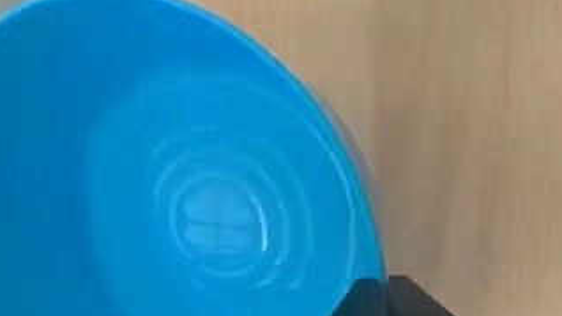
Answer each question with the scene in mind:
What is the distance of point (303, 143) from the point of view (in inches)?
5.65

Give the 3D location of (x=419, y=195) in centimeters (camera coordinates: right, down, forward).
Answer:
(4.3, 1.2, 17.5)

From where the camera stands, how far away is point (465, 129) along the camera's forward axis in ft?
0.539

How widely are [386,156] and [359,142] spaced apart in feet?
0.036

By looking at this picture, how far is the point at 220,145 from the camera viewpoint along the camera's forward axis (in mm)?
154

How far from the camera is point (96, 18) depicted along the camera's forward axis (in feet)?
0.432

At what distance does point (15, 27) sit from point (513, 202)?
132 mm

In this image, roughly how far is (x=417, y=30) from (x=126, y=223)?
102 mm

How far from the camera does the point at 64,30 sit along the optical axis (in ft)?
0.441

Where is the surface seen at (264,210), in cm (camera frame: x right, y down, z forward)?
(-0.4, 1.4, 15.3)

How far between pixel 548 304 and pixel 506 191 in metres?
0.034

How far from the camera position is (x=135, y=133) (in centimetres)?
15.9

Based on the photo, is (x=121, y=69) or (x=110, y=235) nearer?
(x=121, y=69)

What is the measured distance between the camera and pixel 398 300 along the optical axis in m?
0.090

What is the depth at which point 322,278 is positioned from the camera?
5.71 inches

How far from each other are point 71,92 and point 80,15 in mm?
25

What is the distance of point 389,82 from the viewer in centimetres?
18.0

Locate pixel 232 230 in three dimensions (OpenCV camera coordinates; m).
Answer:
(-0.013, 0.020, 0.158)

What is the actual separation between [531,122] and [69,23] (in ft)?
0.386
